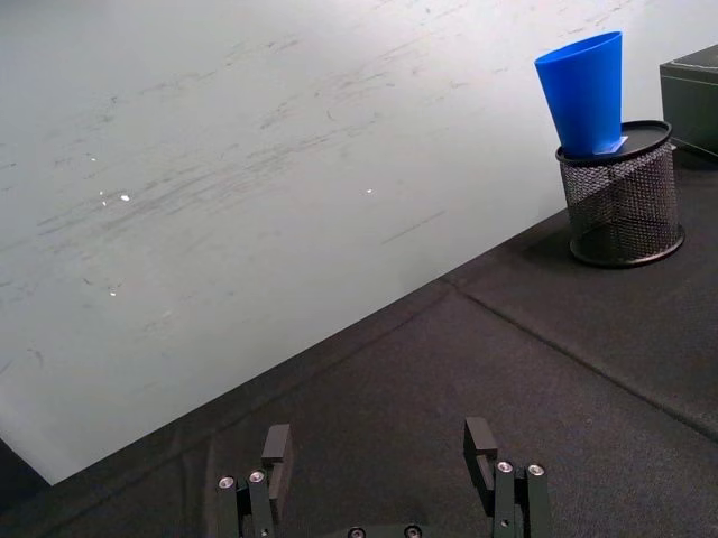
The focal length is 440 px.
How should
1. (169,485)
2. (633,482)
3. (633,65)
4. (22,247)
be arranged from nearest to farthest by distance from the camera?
(633,482) → (169,485) → (22,247) → (633,65)

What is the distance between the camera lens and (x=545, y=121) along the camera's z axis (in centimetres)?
75.7

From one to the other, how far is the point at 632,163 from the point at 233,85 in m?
0.488

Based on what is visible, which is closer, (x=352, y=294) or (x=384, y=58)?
(x=384, y=58)

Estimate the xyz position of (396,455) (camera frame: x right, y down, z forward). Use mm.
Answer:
(23, 126, 287)

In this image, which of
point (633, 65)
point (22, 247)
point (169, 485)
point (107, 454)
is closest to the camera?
point (169, 485)

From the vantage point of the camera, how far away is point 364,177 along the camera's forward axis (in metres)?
0.688

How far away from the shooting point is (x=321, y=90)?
0.630 meters

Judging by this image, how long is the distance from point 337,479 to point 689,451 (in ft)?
0.653

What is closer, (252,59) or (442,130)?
(252,59)

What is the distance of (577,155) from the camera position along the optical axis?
37.0 cm

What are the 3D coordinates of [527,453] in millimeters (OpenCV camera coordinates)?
(96, 110, 253)

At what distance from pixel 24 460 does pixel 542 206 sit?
0.940m

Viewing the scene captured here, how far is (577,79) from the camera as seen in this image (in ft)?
1.090

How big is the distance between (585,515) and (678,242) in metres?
0.256

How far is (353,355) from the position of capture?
40.2 centimetres

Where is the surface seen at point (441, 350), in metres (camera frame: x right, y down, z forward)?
(0.066, 0.073, 0.364)

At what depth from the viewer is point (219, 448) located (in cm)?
35.8

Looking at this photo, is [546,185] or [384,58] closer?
[384,58]

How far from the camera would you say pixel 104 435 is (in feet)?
2.259

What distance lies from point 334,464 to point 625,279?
0.268 metres

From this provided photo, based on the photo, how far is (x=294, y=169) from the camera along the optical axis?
65.3 cm

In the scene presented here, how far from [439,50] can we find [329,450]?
0.589 metres
